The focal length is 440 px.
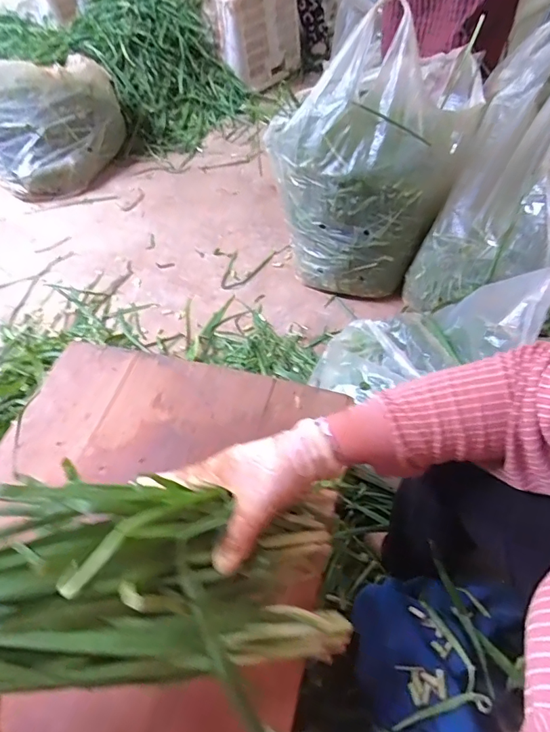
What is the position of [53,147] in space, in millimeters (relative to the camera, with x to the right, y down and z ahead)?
(-740, -734, 1470)

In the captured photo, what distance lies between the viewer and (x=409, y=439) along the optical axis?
0.363 meters

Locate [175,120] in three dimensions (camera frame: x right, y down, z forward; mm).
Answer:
(-399, -983, 1747)

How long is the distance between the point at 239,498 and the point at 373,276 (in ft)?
2.828

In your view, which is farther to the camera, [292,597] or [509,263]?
[509,263]

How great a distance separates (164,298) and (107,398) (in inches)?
26.83

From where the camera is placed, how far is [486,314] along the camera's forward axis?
77.9cm

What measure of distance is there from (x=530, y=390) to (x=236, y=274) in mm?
1032

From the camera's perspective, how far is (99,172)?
1.571 m

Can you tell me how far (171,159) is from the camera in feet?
5.463

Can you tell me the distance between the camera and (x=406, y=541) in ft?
2.038

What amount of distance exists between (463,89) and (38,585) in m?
1.255

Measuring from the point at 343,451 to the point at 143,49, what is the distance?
1.910 metres

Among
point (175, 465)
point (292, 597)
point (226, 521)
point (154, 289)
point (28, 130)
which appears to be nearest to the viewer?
point (226, 521)

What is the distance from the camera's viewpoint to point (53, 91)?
1.397 metres

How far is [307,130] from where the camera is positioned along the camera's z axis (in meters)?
0.937

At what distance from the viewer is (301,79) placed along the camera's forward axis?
1.962 metres

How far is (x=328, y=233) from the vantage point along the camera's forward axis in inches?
41.50

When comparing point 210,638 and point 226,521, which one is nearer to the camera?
point 210,638

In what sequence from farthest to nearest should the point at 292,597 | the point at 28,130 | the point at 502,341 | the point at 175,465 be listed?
1. the point at 28,130
2. the point at 502,341
3. the point at 175,465
4. the point at 292,597

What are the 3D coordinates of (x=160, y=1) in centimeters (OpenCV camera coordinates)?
(-44.8, -143.6, 170.5)

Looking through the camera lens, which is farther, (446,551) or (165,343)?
(165,343)

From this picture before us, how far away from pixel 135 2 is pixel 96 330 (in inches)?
56.73
